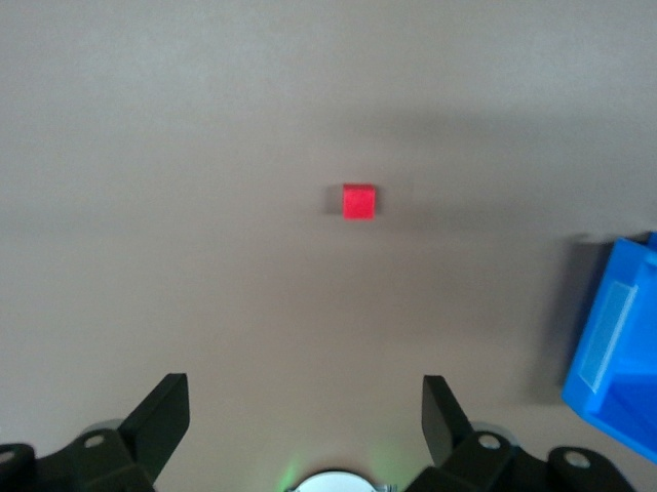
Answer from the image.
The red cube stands 37mm high.
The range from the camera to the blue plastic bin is 576mm.
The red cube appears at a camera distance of 446mm.
